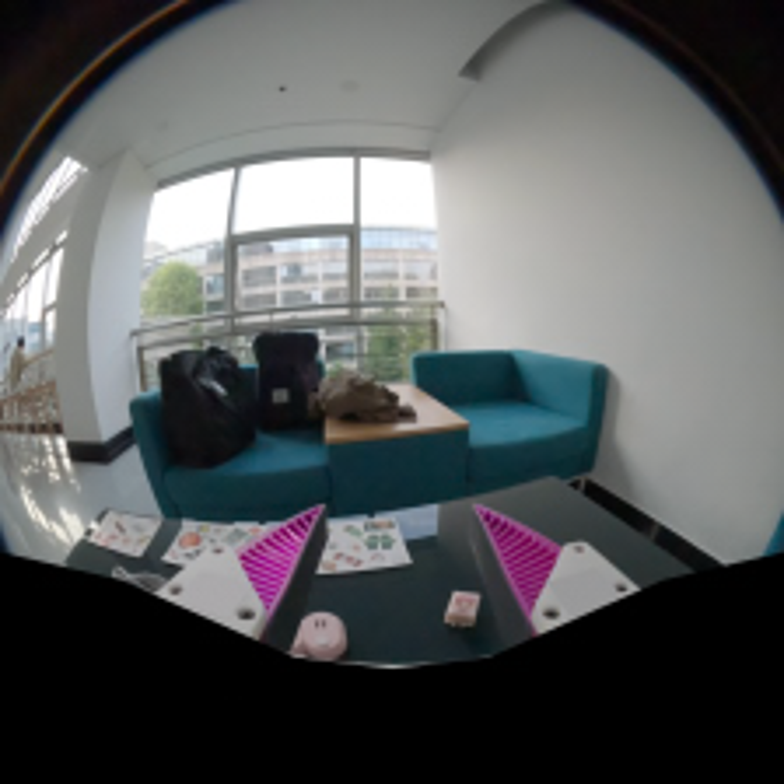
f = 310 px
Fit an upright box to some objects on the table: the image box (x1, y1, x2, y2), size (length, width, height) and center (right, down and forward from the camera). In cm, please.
1. small pink box: [444, 592, 480, 626], [4.4, 3.9, 3.4], [9.5, 29.6, 32.5] cm

